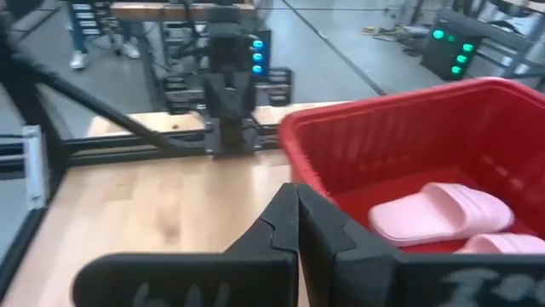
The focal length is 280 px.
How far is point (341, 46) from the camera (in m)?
3.70
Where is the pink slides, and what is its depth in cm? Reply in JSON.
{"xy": [434, 212], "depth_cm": 49.0}
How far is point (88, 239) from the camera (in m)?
0.47
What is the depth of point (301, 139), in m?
0.44
